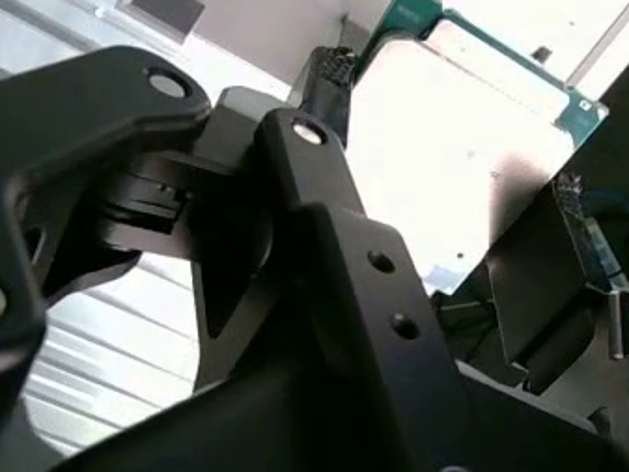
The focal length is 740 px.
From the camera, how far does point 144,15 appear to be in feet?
1.111

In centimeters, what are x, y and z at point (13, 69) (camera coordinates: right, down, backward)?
(-15.6, -8.6, -40.7)

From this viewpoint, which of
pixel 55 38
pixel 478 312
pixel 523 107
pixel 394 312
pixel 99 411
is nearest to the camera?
pixel 394 312

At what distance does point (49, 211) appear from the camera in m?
0.090

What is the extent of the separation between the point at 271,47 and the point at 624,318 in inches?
11.45

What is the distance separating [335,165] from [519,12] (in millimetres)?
288

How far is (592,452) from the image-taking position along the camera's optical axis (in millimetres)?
92

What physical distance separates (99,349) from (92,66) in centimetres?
44.4

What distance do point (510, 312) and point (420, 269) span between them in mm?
25

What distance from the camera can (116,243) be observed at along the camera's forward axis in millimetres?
108

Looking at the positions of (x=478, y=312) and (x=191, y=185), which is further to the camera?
(x=478, y=312)

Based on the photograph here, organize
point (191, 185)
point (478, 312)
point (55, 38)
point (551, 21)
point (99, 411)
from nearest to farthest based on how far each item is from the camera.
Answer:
point (191, 185) → point (551, 21) → point (55, 38) → point (99, 411) → point (478, 312)

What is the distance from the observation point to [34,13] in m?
0.389

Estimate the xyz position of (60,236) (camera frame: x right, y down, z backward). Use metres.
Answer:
(-0.032, 0.000, -0.097)

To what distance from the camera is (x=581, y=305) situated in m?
0.130

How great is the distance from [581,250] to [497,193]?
0.023m

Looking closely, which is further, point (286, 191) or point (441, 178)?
point (441, 178)

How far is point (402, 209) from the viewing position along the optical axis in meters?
0.155

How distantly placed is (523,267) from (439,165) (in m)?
0.027

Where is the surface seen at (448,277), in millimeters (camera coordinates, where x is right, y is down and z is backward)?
(30, 9, -165)

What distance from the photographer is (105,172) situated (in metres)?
0.100

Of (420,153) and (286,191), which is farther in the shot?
(420,153)

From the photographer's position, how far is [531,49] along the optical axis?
0.373m
